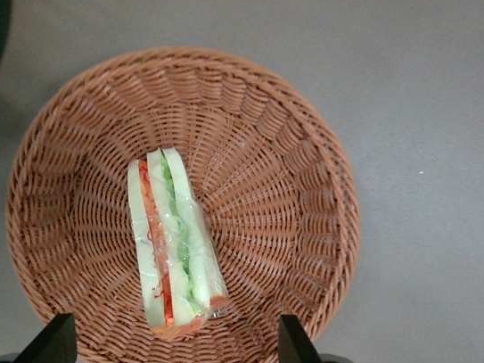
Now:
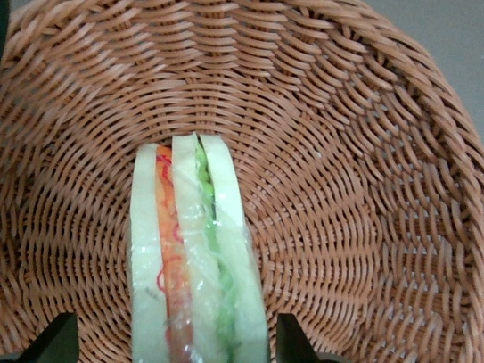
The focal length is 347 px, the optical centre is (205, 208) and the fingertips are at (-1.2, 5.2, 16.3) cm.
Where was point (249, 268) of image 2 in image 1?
[194, 221]
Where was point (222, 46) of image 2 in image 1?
[166, 91]
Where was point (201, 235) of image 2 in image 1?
[167, 208]
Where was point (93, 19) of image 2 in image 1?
[109, 84]
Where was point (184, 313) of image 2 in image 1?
[161, 247]
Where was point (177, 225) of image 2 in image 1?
[155, 205]
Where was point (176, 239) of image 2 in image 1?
[155, 213]
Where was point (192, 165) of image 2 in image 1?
[160, 169]
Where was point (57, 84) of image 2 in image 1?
[90, 116]
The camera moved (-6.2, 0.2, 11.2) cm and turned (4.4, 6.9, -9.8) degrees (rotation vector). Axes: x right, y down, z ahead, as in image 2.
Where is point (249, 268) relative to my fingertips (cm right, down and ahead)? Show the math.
Match in image 1: (194, 221)
Lens distortion: small
Without the rotation = (194, 221) rotated by (-4.4, -6.9, 9.8) degrees = (147, 242)
Shift in x = 147 - 249 = -102 px
Pixels from centre = 147 - 205 = -58 px
Depth = (focal length · move right - pixels from centre · move ahead) / shift = (347 · (-6.2) - (-58) · 11.2) / (-102) = (-2151.4 - (-649.6)) / (-102) = -1501.8 / (-102) = 14.7 cm
Right of the camera = (x - centre x) · depth / focal length = (249 - 205) · 14.7 / 347 = 1.9 cm
Down from the camera = (y - centre y) · depth / focal length = (268 - 208) · 14.7 / 347 = 2.5 cm
From the fingertips = (right, down, depth) - fingertips = (1.9, 2.5, 14.7) - (-1.2, 5.2, 16.3) = (3.1, -2.7, -1.6) cm
Would closing now pinch that exact spot? no
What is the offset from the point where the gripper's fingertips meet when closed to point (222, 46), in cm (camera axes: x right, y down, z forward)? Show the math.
Match in image 1: (166, 91)
Lens distortion: small
Without the rotation = (166, 91) rotated by (-4.4, -6.9, 9.8) degrees = (143, 110)
Shift in x = 143 - 222 = -79 px
Pixels from centre = 143 - 205 = -62 px
Depth = (focal length · move right - pixels from centre · move ahead) / shift = (347 · (-6.2) - (-62) · 11.2) / (-79) = (-2151.4 - (-694.4)) / (-79) = -1457 / (-79) = 18.4 cm
Right of the camera = (x - centre x) · depth / focal length = (222 - 205) · 18.4 / 347 = 0.9 cm
Down from the camera = (y - centre y) · depth / focal length = (46 - 208) · 18.4 / 347 = -8.6 cm
From the fingertips = (right, down, depth) - fingertips = (0.9, -8.6, 18.4) - (-1.2, 5.2, 16.3) = (2.1, -13.8, 2.1) cm
Would closing now pinch that exact spot? no
